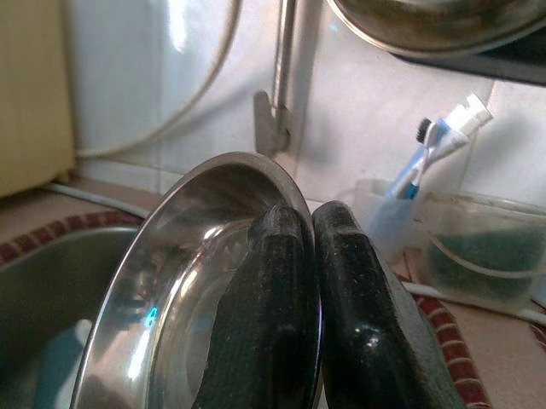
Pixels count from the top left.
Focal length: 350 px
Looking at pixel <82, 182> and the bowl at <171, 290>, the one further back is pixel <82, 182>.
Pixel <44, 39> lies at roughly 15 in from the camera.
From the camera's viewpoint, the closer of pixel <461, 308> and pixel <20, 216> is pixel <461, 308>.
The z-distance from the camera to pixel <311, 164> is 17 in.
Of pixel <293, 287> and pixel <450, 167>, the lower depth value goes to pixel <293, 287>.
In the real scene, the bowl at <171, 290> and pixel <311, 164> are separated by 11 in, point to point.
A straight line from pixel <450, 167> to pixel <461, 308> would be 6 in long.
